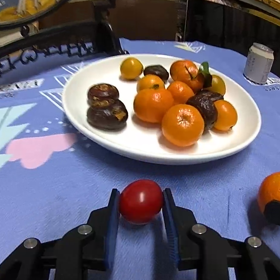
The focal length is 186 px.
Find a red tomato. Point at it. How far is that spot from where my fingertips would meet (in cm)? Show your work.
Where the fingertips would meet: at (142, 195), depth ~ 13.1 cm
Red tomato: at (140, 201), depth ~ 10.8 cm
Forward = object depth - fingertip depth = 10.8 - 13.1 = -2.3 cm
Right of the fingertips ~ -0.1 cm
Down from the fingertips ~ -0.2 cm
Distance = sqrt(forward**2 + right**2 + down**2) = sqrt((-2.3)**2 + (-0.1)**2 + (-0.2)**2) = 2.3 cm
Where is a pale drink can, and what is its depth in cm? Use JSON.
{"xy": [260, 62], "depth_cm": 32.4}
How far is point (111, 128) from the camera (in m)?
0.189
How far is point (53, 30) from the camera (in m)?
0.278
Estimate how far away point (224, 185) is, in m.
0.165
